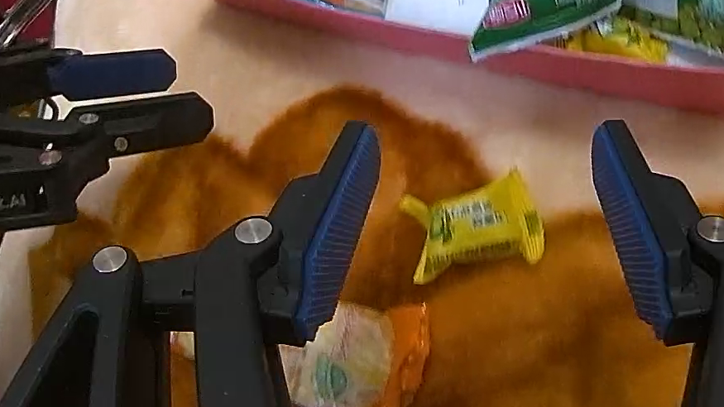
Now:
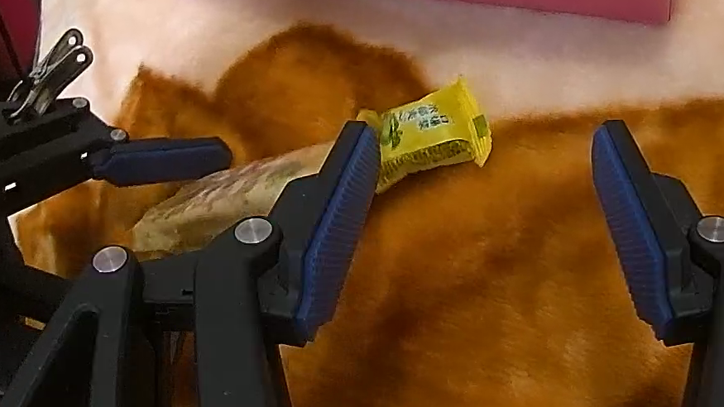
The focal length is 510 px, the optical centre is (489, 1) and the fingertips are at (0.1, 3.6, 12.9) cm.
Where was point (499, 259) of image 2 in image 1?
[555, 352]
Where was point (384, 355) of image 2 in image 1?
out of view
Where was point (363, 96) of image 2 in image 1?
[415, 175]
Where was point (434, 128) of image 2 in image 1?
[488, 227]
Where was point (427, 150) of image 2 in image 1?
[479, 248]
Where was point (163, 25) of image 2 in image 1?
[191, 66]
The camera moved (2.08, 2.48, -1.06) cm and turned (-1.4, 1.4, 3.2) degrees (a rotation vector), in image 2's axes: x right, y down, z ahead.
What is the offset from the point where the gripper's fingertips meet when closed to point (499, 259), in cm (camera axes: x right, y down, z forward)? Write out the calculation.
Match in image 1: (555, 352)
Lens distortion: too large to triangulate
Depth by eye: about 14.4 cm
Right of the camera: about 0.3 cm
Down from the camera: about 8.0 cm
From the fingertips = (right, down, depth) - fingertips = (0.3, 8.0, 14.4) - (0.1, 3.6, 12.9) = (0.2, 4.4, 1.5) cm
Between the fingers? no
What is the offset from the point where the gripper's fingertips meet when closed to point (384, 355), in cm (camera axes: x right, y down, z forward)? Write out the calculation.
Match in image 1: out of view, so can't triangulate
Depth by eye: about 13.0 cm
Right of the camera: about -3.3 cm
Down from the camera: about 11.2 cm
From the fingertips = (right, down, depth) - fingertips = (-3.3, 11.2, 13.0) - (0.1, 3.6, 12.9) = (-3.4, 7.6, 0.1) cm
Between the fingers? no
